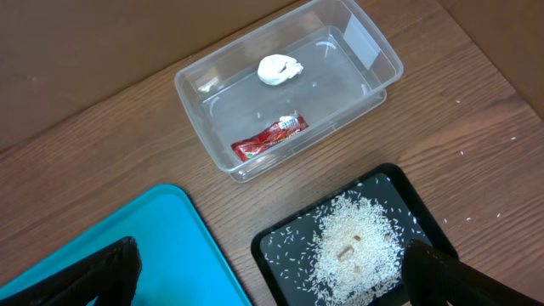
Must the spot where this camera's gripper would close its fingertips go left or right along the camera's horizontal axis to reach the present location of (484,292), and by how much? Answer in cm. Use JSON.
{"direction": "right", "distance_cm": 4.8}

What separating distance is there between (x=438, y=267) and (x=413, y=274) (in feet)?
0.048

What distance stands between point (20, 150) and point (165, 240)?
1.155ft

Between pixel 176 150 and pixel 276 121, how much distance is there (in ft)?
0.639

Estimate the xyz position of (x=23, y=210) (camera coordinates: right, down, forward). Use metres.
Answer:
(-0.456, 0.109, 0.506)

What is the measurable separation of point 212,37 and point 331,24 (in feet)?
0.763

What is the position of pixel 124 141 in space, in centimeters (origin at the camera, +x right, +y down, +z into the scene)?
(-27.8, -2.0, 52.6)

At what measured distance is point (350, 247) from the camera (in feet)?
1.476

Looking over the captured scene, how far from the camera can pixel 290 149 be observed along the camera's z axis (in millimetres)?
488

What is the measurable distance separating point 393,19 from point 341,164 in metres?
0.324

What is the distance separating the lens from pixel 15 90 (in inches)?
16.94

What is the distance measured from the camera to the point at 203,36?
0.532 meters

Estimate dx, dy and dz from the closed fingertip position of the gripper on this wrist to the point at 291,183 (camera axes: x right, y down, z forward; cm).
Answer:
(3.8, 2.0, 39.1)

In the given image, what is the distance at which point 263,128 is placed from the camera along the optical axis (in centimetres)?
51.0

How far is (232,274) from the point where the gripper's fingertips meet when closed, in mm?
389

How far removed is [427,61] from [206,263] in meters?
0.548

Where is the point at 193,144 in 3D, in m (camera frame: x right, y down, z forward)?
(-0.142, -0.014, 0.515)

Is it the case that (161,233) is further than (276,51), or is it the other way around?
(276,51)

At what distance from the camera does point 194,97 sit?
479 millimetres

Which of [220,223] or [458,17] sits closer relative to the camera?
[220,223]

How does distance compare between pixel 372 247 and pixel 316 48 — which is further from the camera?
pixel 316 48

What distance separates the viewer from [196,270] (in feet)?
1.499

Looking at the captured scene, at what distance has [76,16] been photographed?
1.231ft

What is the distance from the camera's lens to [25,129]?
515mm

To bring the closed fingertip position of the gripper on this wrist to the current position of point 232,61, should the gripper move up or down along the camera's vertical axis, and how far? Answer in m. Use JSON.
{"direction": "up", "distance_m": 0.194}
